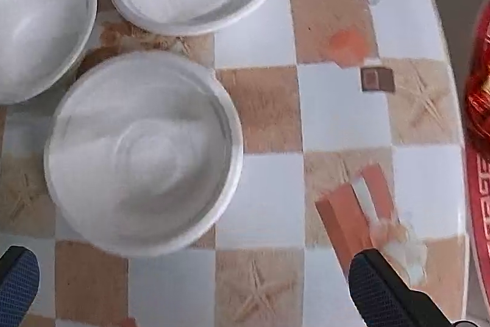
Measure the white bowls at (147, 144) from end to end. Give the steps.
Real size ≈ 12.9 cm
Opposite edges: (107, 252), (180, 57)
Size in pixels = √((180 - 107)² + (252 - 57)²) = 208 px
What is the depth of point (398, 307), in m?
0.075
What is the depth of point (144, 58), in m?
0.239
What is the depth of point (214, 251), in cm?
24.6
